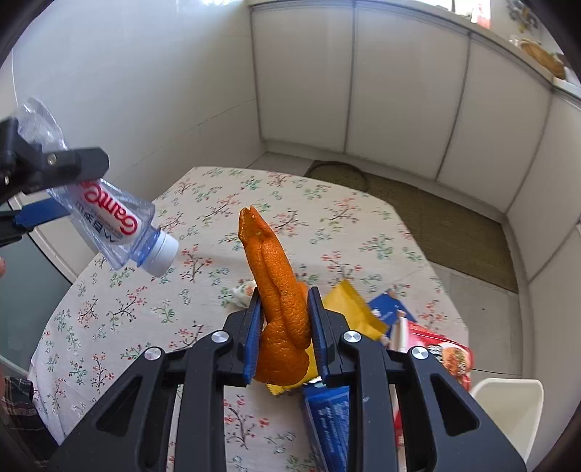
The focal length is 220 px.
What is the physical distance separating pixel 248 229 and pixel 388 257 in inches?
9.42

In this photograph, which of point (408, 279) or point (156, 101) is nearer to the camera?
point (408, 279)

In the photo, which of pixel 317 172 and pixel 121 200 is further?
pixel 317 172

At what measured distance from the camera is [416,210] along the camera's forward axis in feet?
2.43

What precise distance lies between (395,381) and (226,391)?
192 mm

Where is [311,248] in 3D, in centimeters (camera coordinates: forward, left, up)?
(30.1, -3.3, -1.2)

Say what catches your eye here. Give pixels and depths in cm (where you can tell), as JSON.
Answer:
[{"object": "orange peel", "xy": [276, 283], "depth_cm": 10.5}, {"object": "red box", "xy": [446, 352], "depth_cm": 15.0}, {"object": "small crumpled wrapper", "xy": [241, 290], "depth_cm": 24.6}, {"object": "white chair", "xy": [508, 407]}, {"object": "floral cloth", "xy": [138, 312], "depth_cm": 24.4}]

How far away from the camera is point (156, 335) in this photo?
0.735 ft

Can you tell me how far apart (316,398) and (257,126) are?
3.281 ft

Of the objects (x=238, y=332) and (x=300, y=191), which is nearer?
(x=238, y=332)

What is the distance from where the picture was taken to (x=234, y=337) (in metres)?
0.08

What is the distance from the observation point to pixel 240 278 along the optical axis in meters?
0.28

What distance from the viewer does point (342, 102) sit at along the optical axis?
0.69 meters

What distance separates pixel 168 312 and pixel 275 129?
88.1cm

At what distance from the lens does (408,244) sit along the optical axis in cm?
30.0

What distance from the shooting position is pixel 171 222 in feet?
1.16

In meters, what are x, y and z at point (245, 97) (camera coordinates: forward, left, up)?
(0.752, 0.163, 0.569)

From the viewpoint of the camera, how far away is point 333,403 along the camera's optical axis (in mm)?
147
